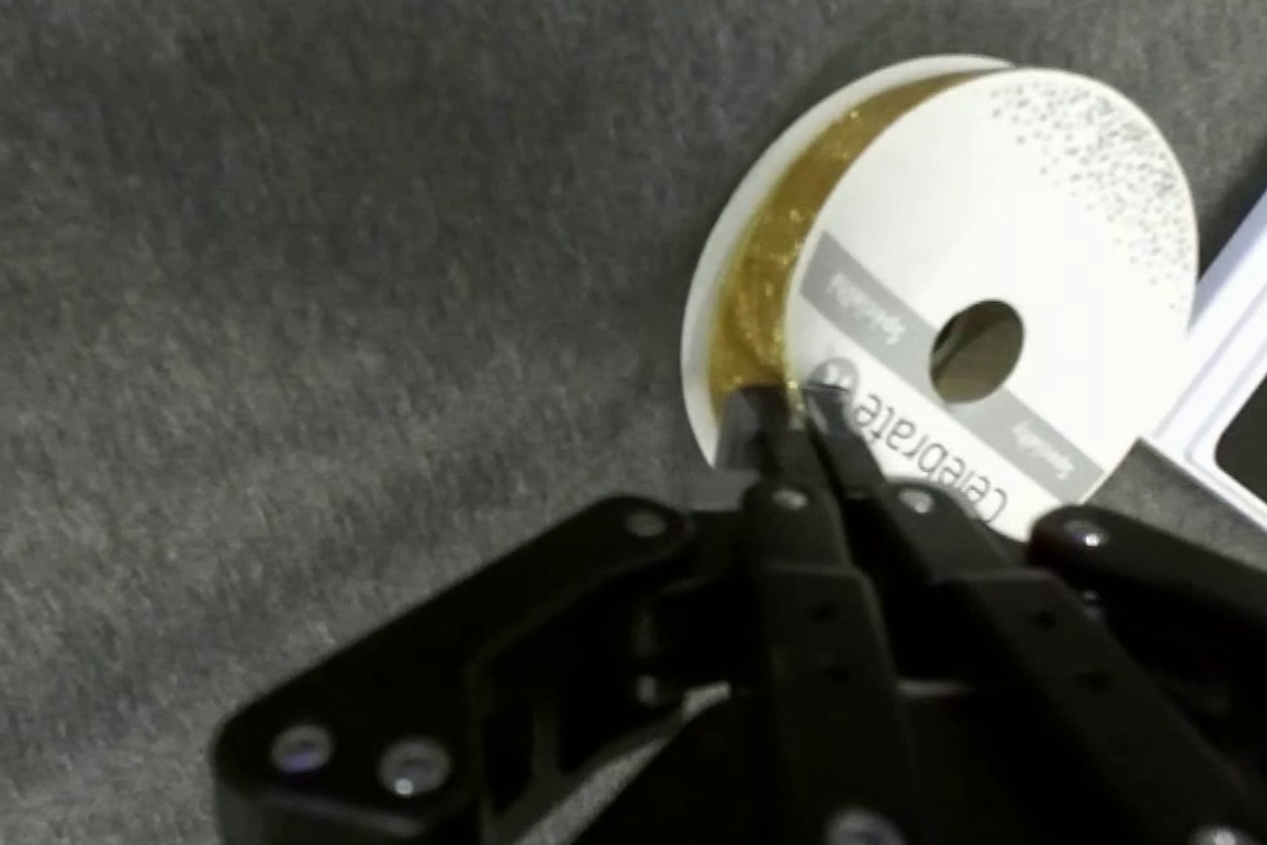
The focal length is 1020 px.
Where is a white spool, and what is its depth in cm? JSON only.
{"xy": [953, 257], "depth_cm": 17.4}
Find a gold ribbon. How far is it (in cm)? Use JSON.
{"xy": [766, 267], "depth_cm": 17.1}
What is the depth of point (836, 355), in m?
0.173
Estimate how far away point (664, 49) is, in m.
0.174
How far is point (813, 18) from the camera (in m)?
0.180
